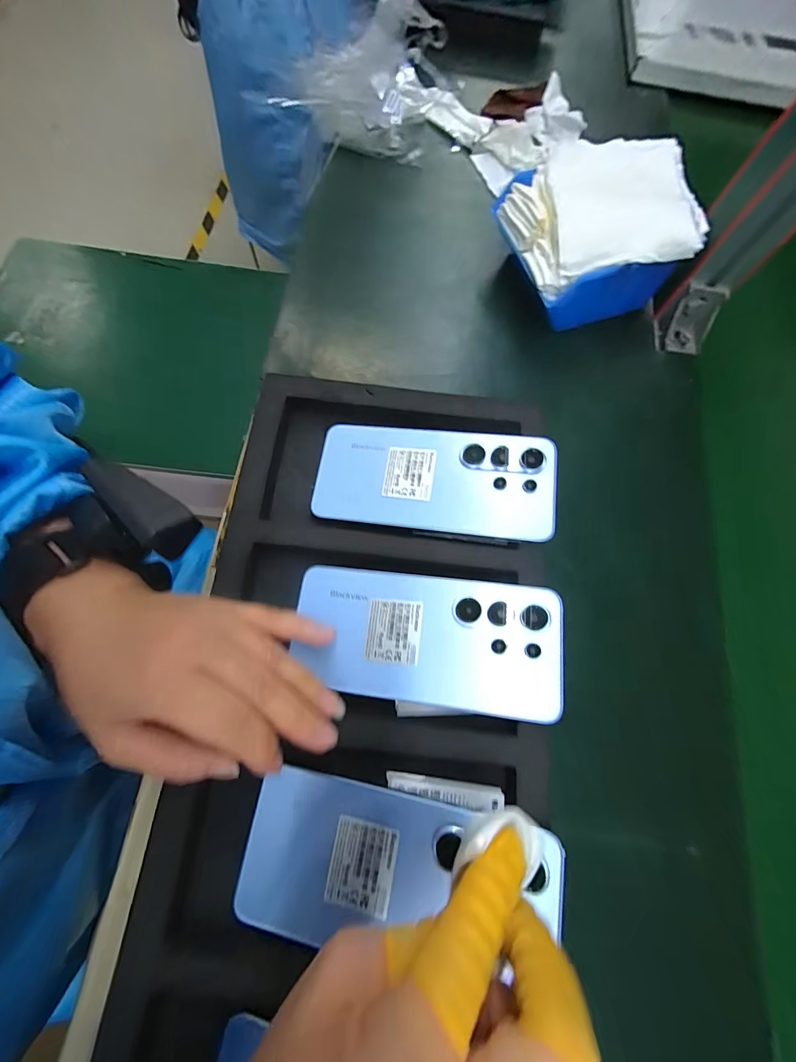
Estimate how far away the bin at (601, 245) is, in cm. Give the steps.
Edges: (517, 261), (694, 195)
Real size across the view: about 16.2 cm
Size in the image = sqrt((694 - 517)^2 + (261 - 195)^2) = 189 px
Focal length: about 380 px
Distance from the camera = focal length * real size / size in the image = 380 * 16.2 / 189 = 32.6 cm
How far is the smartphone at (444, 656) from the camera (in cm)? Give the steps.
Edges: (292, 647), (564, 682)
Real size across the view: about 17.4 cm
Size in the image = sqrt((564 - 292)^2 + (682 - 647)^2) = 274 px
Distance from the camera = focal length * real size / size in the image = 380 * 17.4 / 274 = 24.1 cm
